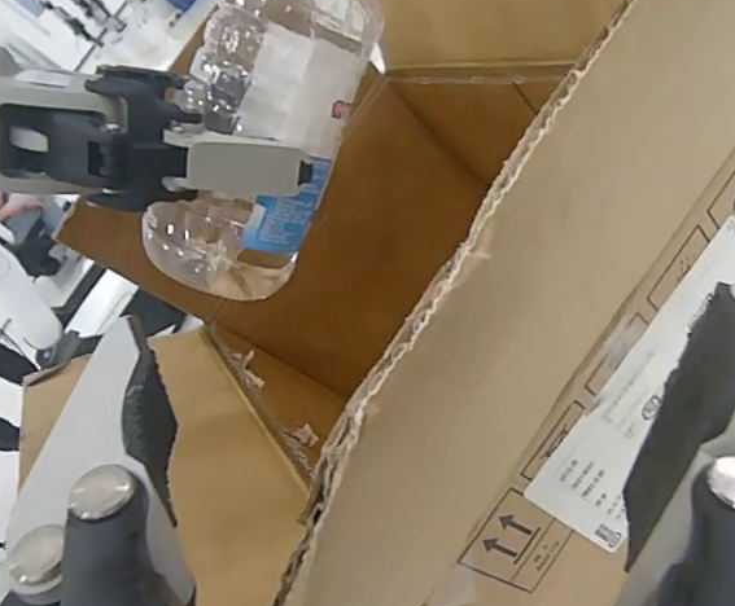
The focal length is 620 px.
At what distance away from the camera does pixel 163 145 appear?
234 mm

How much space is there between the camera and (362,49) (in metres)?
0.250

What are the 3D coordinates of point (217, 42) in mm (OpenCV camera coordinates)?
(-60, -101, 246)

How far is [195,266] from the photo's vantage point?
0.273 meters

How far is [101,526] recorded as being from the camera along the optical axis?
7.6 centimetres

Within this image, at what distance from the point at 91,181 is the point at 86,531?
7.06 inches

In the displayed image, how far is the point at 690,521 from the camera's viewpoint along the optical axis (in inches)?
2.73

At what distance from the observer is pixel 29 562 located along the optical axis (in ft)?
0.257

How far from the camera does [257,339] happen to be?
1.421 ft

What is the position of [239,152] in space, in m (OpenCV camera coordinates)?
(-0.050, -0.057, 0.240)

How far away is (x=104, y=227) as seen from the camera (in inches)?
13.59

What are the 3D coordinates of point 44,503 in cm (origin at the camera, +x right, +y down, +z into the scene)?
(-4.4, 2.7, 8.6)

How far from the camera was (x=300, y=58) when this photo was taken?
239mm
